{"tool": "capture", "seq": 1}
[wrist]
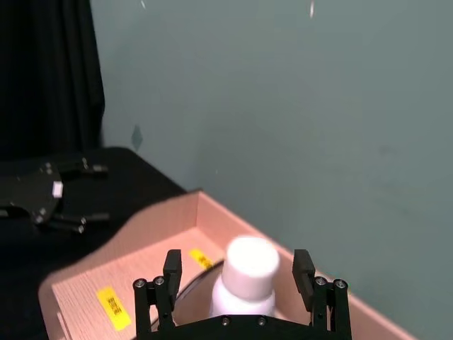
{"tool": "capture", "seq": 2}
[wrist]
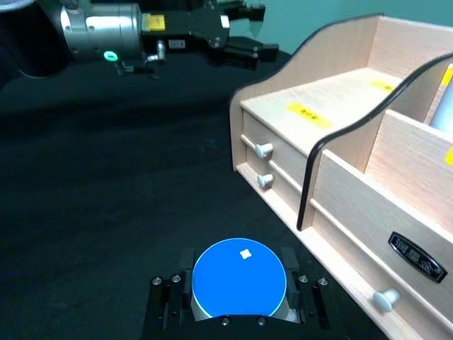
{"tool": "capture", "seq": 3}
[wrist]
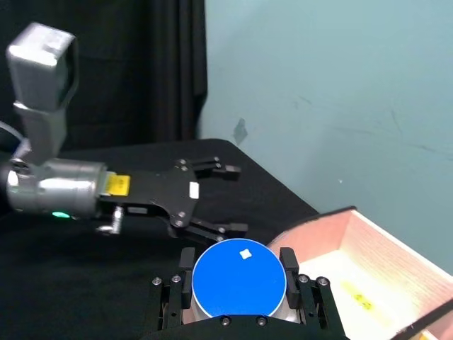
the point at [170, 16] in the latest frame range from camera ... 0.793 m
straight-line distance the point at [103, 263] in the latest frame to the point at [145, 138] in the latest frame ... 0.641 m
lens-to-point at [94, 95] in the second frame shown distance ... 0.509 m
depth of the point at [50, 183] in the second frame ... 0.321 m
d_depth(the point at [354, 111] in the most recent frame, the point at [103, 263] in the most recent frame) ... 0.059 m
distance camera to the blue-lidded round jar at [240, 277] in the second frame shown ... 0.153 m
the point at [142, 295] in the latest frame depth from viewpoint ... 0.331 m
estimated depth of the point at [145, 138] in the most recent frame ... 0.956 m
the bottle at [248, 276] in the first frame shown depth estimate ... 0.166 m
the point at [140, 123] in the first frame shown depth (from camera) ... 0.751 m
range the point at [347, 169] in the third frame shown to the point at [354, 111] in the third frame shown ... 0.093 m
